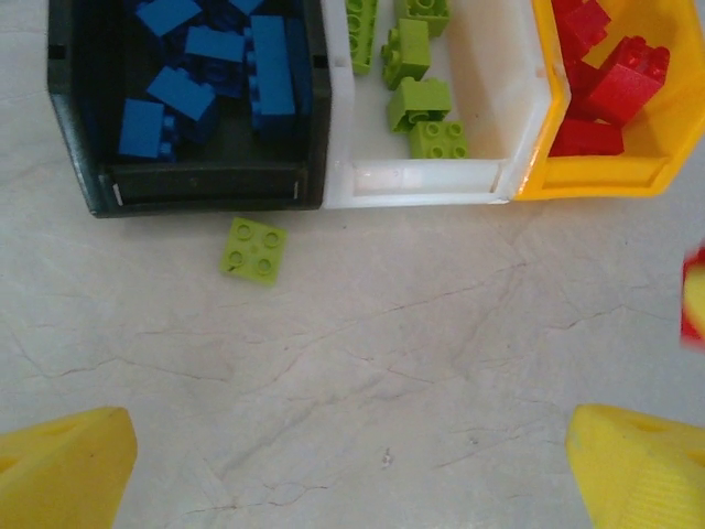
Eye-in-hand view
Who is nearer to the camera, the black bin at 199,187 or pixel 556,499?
black bin at 199,187
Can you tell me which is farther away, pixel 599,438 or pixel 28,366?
pixel 28,366
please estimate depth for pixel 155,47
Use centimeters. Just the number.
24.9
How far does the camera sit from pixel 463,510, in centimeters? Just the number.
26.0
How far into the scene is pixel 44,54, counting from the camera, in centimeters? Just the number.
25.5
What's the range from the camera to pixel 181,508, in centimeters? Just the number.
22.8
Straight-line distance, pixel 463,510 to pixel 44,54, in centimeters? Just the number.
37.1
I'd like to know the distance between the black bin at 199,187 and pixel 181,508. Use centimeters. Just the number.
17.0
